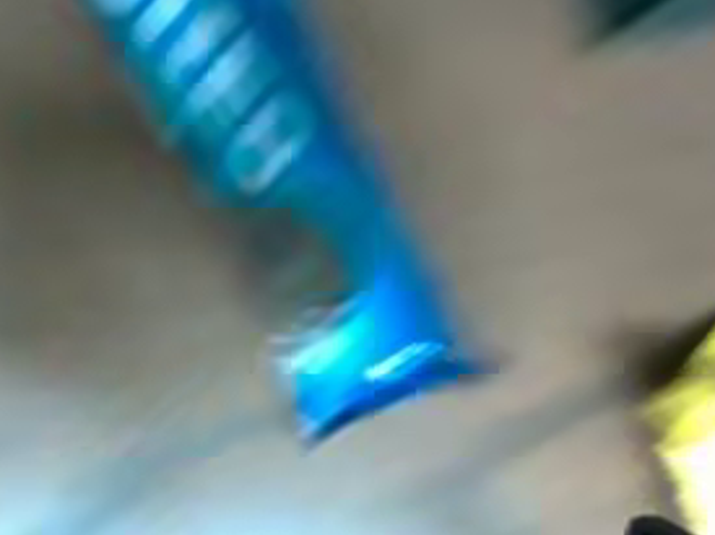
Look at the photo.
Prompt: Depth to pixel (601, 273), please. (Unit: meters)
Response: 0.273 meters.

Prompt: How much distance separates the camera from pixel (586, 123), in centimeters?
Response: 27.6 centimeters.

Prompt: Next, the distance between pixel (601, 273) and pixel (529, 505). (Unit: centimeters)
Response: 7.3 centimeters.

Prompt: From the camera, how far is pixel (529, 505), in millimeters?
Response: 262 millimeters.

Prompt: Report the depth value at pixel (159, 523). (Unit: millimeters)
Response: 234 millimeters.

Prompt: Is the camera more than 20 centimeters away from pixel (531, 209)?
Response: Yes.

